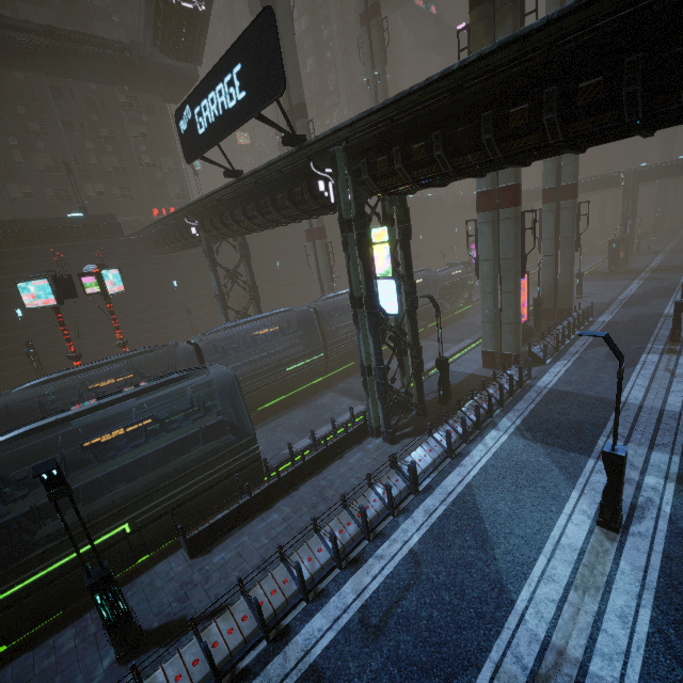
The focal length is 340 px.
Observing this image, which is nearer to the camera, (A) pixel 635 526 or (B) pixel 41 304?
(A) pixel 635 526

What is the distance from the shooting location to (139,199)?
39.8m

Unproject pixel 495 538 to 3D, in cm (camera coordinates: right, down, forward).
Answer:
(446, 570, 988)

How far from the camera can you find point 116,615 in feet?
27.0

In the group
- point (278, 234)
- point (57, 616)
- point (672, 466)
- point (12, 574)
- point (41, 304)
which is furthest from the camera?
point (278, 234)

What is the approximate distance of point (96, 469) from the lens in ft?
32.8

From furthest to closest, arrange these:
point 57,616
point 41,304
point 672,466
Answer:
point 41,304, point 672,466, point 57,616

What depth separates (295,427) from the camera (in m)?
19.9

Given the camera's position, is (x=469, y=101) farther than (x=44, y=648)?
No

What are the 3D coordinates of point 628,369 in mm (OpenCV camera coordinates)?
(15287, 1509, 18219)

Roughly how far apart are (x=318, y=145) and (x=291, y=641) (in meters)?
14.5

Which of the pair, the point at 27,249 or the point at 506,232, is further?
the point at 27,249

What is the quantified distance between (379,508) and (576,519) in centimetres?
582

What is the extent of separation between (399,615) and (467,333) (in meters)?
26.5

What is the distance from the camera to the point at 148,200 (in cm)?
3969

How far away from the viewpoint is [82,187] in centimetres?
3550

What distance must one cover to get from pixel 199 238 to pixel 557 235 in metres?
25.7

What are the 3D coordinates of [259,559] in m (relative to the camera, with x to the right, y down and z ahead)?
(-2.49, 6.65, 10.40)

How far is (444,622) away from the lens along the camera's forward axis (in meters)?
8.00

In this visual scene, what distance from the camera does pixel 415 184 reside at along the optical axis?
10.7 metres

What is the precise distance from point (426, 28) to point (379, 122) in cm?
6408

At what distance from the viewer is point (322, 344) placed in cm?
2377

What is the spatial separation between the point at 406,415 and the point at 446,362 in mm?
3352
